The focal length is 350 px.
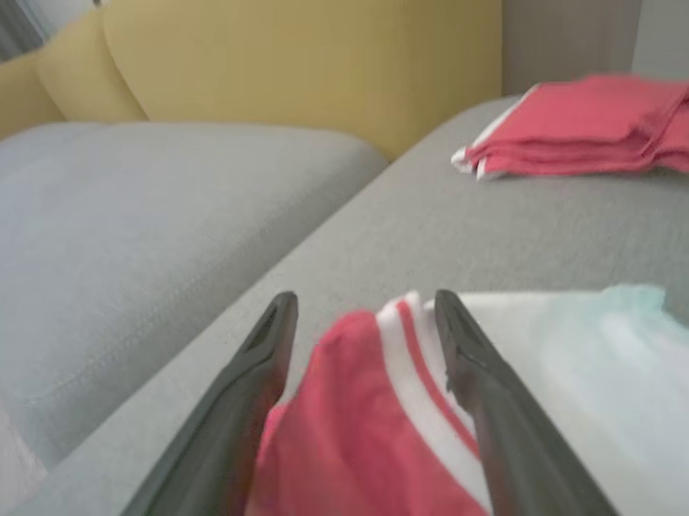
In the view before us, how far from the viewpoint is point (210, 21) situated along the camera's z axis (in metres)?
0.709

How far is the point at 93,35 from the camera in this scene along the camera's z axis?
1157 millimetres

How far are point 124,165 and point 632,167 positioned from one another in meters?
0.749

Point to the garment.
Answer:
(364,401)

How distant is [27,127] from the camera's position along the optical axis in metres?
1.922

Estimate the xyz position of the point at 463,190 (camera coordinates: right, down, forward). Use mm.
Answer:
(97, -55, 282)

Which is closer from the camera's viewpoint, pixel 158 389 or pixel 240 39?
pixel 158 389

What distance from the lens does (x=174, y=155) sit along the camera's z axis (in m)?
0.645

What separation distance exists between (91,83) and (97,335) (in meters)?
1.430

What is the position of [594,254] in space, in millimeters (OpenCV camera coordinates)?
(142, -2, 189)

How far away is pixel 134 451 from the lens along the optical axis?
19.2 cm

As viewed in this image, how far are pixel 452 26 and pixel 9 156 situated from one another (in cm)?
156.3

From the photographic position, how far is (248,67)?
0.710m

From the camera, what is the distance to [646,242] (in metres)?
0.186

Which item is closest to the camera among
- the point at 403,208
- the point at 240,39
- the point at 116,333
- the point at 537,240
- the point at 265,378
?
the point at 265,378

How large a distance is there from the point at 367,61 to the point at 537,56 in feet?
1.167

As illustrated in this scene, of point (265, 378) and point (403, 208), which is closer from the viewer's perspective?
point (265, 378)

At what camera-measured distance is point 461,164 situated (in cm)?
31.4
